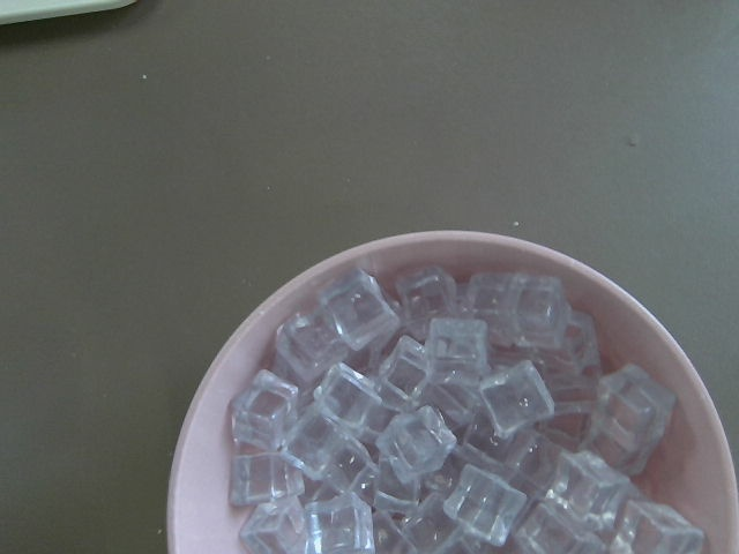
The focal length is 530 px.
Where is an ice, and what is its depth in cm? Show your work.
Position in the image: (262, 478)
Edge pixels: (231, 479), (301, 479)
Apparent span = 301 - 231 = 70 px
Real span ≈ 3.0 cm
Depth = focal length × real span / apparent span = 530 × 3.0 / 70 = 22.7 cm
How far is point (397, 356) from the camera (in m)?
0.228
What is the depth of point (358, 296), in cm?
21.2
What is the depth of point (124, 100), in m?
0.301
